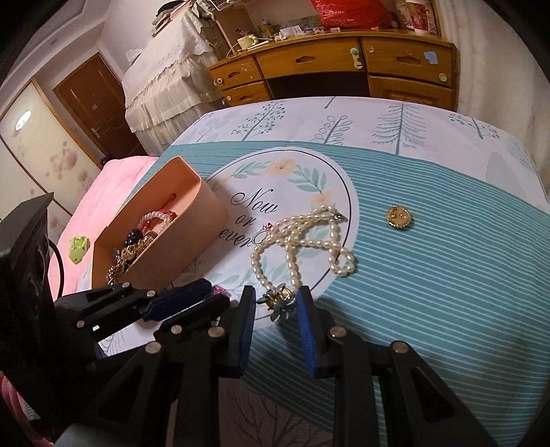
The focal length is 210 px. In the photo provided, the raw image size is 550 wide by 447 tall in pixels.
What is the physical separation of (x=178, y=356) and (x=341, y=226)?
0.135m

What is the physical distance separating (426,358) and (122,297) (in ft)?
0.698

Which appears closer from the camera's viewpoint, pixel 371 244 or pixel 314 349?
pixel 314 349

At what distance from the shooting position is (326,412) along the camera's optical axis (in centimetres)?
9.0

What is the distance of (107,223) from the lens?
0.659 meters

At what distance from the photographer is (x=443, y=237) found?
0.385 feet

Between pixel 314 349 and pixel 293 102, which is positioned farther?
pixel 293 102

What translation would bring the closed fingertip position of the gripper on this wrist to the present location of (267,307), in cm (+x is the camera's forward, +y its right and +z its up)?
(1.1, -0.7, -1.3)

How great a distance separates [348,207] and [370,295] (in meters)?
0.072

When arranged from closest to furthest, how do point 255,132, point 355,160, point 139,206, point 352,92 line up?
point 355,160, point 139,206, point 255,132, point 352,92

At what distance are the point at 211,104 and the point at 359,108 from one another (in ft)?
3.873

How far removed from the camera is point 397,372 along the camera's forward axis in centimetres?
5.2

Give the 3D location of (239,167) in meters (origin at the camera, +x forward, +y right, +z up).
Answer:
(0.243, -0.044, 0.084)

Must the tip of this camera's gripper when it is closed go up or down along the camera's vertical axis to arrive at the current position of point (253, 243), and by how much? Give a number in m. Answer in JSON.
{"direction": "up", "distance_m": 0.031}

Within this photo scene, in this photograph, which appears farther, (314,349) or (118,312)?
(118,312)

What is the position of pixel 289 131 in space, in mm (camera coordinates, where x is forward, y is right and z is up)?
(249, 17, 137)

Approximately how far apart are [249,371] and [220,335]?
2.67 inches

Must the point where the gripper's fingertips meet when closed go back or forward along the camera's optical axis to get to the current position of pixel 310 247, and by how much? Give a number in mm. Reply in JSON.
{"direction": "forward", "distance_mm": 25}

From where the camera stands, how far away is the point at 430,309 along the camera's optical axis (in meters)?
0.099

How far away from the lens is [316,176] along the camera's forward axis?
190 millimetres

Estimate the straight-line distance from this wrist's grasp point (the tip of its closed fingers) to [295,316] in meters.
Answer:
0.020

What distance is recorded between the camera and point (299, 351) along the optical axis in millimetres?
118

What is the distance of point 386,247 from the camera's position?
0.434 ft

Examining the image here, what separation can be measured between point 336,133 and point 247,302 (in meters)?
0.209

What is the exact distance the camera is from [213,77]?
0.896m

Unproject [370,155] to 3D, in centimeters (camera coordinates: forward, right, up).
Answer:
(18.2, 9.3, 8.1)

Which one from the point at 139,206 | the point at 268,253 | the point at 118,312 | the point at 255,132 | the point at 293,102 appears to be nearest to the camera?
the point at 118,312
